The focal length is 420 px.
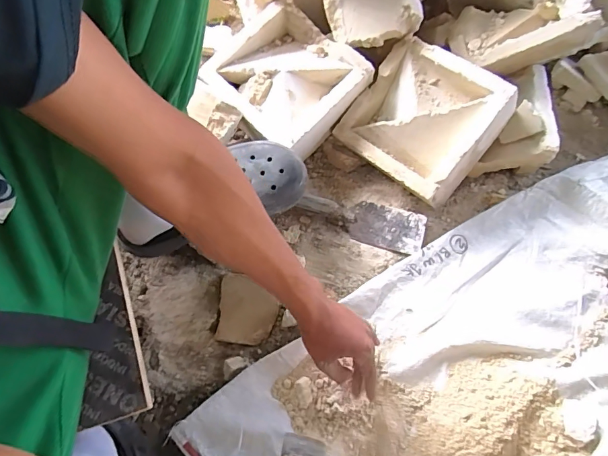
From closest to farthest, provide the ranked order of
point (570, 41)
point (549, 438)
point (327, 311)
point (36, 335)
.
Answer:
1. point (36, 335)
2. point (327, 311)
3. point (549, 438)
4. point (570, 41)

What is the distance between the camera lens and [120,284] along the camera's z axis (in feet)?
1.670

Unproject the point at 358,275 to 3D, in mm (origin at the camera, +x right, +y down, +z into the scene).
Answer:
(82, 72, 632)

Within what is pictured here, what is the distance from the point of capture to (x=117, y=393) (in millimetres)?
465

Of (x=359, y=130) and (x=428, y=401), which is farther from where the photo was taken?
(x=359, y=130)

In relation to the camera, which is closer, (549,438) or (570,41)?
(549,438)

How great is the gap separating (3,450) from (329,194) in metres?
0.527

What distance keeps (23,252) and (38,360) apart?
9.4 centimetres

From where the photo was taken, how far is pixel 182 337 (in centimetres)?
61.0

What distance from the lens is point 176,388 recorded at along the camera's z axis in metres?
0.576

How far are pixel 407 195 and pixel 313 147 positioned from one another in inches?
6.84

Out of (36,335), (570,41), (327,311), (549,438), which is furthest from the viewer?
(570,41)

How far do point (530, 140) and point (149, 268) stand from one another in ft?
2.068

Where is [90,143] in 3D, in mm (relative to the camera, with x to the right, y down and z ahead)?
(-139, -55, 270)

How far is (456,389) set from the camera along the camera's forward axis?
0.574 metres

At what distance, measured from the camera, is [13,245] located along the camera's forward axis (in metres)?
0.315

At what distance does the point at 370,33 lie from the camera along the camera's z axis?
63.6 centimetres

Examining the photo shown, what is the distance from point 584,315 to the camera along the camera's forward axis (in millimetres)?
609

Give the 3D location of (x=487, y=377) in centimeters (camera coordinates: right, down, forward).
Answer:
(25.5, 20.7, 57.5)

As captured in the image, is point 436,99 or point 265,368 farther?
point 436,99

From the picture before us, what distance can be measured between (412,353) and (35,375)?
455mm

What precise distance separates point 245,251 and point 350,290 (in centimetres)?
28.1

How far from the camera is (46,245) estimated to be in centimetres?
33.7
